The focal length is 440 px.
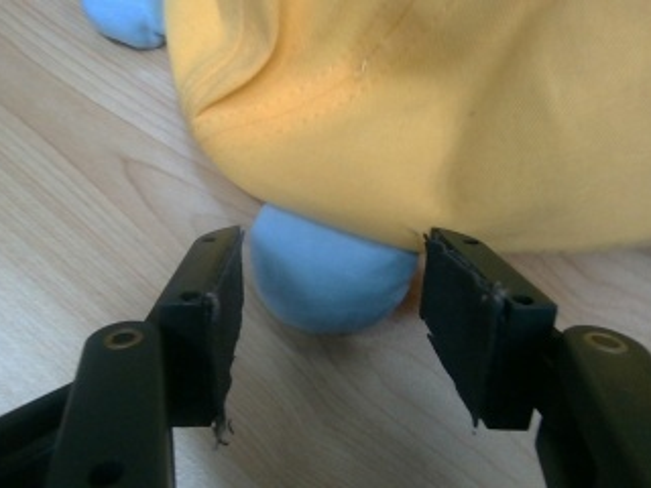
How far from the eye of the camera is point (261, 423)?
0.397ft

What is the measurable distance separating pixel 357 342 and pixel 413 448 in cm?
3.2

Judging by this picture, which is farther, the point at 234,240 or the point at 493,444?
the point at 493,444

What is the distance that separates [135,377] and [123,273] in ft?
0.263

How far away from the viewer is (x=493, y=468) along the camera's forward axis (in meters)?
0.127

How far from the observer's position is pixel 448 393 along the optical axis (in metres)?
0.132

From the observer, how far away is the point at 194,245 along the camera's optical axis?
90mm

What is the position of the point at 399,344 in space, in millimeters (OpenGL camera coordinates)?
(22, -30, -134)

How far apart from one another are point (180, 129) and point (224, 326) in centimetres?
9.5

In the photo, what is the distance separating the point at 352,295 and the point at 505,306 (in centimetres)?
4.2

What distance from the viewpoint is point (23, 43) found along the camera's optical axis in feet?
0.496

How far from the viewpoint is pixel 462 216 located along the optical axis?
4.43 inches

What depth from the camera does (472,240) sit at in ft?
0.312

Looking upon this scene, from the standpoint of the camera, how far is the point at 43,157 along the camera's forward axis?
0.138 m

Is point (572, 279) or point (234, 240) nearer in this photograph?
point (234, 240)

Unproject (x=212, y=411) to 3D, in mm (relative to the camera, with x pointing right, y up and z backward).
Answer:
(-19, -29, -74)

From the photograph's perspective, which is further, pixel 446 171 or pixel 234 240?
pixel 446 171
